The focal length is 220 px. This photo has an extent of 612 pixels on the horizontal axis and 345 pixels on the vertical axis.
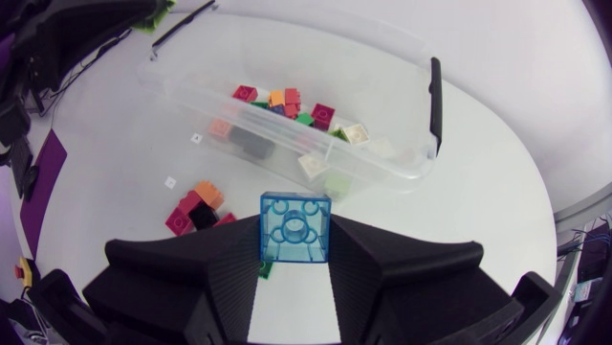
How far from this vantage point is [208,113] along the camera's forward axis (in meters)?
0.15

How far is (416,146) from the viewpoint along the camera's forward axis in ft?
0.50

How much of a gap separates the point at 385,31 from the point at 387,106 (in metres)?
0.11

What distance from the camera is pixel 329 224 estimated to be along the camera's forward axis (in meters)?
0.09

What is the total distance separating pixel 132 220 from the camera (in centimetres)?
26.7

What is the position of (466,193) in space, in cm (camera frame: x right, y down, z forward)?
(30.0, 5.6, 29.9)

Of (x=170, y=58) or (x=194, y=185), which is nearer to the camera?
(x=170, y=58)

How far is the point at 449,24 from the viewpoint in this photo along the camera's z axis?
1.001 ft

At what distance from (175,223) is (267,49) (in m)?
0.28

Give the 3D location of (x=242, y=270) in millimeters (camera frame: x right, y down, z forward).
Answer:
(-18, 37, 65)

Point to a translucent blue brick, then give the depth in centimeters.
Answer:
(295, 227), 9.5 centimeters

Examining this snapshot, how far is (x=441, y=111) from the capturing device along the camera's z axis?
0.461 ft

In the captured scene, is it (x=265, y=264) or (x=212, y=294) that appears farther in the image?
(x=265, y=264)

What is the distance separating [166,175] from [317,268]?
10.41 inches

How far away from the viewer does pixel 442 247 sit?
0.04 metres

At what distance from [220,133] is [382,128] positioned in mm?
244

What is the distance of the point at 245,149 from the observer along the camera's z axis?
263mm

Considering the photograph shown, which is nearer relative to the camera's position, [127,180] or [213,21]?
[213,21]
